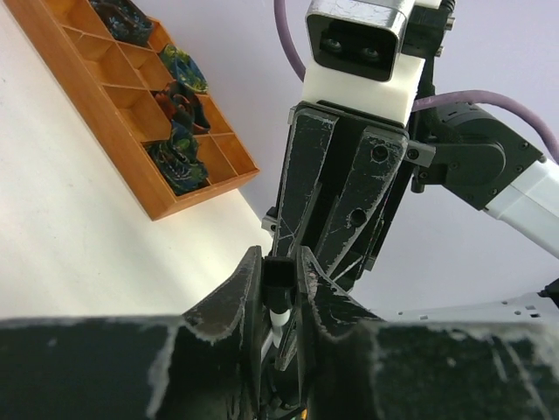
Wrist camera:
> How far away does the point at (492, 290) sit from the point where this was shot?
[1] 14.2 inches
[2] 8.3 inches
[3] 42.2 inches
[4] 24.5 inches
[4]
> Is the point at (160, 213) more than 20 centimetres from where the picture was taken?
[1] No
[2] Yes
[2]
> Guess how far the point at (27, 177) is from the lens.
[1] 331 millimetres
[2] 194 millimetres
[1]
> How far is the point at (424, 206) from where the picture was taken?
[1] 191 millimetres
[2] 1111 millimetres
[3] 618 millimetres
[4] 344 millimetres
[3]
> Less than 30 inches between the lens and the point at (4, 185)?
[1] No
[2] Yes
[2]
